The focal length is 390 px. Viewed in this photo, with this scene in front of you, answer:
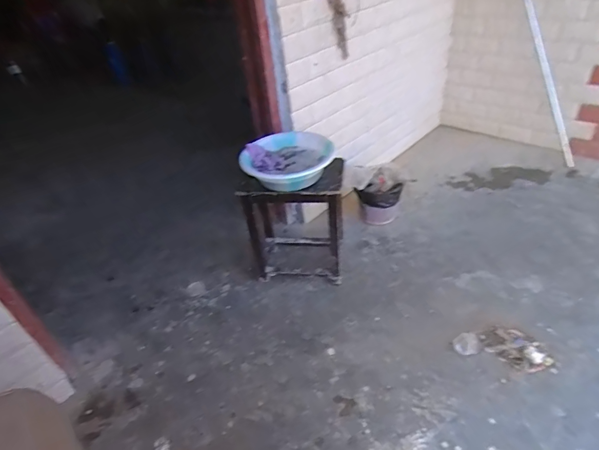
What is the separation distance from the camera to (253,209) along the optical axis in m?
1.415

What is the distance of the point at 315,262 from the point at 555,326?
0.909 meters

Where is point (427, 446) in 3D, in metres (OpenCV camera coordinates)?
(0.369, 0.638, 1.114)

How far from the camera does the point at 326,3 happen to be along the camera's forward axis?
5.018 ft

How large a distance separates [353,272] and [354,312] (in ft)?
0.701

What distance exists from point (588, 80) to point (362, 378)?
196.9cm

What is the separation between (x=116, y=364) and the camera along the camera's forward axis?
1346 millimetres

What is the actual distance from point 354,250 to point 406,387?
66.8cm

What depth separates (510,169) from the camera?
7.263 ft

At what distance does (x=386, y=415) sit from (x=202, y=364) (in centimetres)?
63.3

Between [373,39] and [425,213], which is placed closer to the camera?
[373,39]

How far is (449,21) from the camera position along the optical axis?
2.228 metres

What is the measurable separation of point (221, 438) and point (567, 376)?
111.9 cm

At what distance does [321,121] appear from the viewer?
1.748 metres

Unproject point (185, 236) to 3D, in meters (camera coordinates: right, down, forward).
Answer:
(-0.584, 0.059, 1.979)

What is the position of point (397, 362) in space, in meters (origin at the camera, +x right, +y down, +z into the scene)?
(0.334, 0.470, 1.319)

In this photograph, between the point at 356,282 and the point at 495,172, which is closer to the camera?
the point at 356,282

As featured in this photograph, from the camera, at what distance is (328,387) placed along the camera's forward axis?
127.1cm

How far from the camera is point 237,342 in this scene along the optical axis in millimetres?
1428

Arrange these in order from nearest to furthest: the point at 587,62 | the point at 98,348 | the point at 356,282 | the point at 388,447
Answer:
the point at 388,447 → the point at 98,348 → the point at 356,282 → the point at 587,62

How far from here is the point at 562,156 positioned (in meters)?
2.189

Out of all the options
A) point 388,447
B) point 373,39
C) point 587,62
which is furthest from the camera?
point 587,62

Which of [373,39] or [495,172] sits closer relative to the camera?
[373,39]
